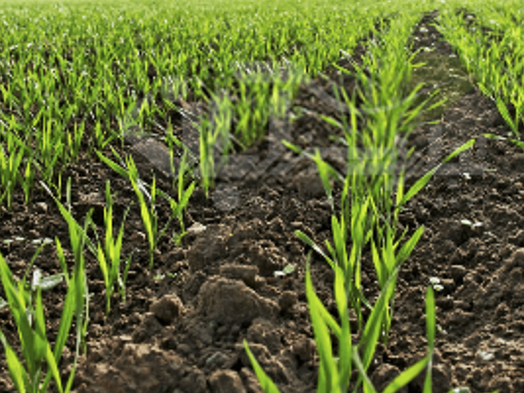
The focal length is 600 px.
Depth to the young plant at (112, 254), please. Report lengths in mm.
452

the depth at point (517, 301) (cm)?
48.4

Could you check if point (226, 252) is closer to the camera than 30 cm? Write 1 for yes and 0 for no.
0

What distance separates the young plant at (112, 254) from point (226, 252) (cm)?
13.7

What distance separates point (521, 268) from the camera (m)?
0.519

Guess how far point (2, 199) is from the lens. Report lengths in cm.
65.0

